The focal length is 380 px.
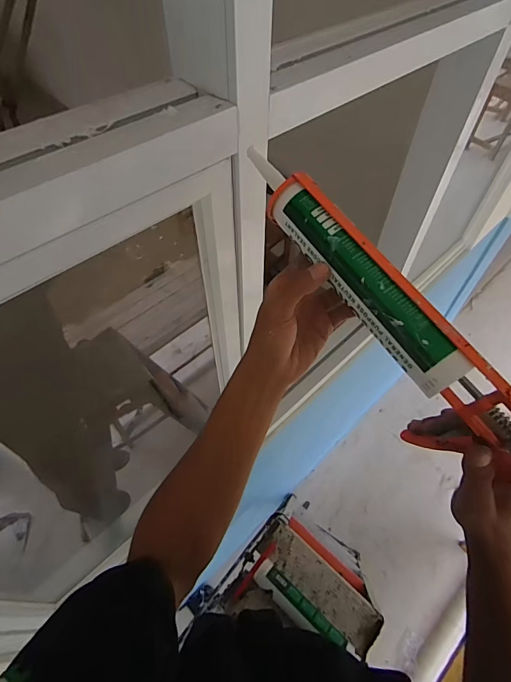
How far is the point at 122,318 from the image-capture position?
2.11 metres

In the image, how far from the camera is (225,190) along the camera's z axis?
1.403 feet

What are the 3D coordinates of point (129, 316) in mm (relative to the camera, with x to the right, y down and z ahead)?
(-706, -135, 2111)

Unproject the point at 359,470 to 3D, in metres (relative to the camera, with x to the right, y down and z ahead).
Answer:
(0.577, 0.716, 2.084)

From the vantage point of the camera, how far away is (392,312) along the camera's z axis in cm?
29.2

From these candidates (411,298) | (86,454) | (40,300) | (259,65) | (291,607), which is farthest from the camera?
(86,454)

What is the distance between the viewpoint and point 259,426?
37.6 centimetres

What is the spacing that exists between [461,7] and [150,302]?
74.42 inches

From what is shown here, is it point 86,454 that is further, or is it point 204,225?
point 86,454

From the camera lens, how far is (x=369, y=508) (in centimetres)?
202.0

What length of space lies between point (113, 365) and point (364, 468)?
62.91 inches

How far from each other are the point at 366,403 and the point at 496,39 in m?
1.73

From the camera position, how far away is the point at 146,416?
2.21 meters

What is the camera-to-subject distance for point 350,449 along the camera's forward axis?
83.20 inches

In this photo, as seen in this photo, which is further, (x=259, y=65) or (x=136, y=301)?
(x=136, y=301)

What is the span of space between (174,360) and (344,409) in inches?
46.31

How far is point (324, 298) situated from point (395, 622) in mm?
2014

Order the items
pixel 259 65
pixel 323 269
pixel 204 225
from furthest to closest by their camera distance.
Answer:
pixel 204 225 → pixel 259 65 → pixel 323 269

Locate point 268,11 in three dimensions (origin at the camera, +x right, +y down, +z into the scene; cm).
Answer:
(1.1, -28.6, 32.8)

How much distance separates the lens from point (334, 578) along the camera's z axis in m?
0.77

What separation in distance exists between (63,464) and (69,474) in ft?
0.13

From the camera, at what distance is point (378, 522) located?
6.470 ft

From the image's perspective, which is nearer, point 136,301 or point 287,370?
point 287,370
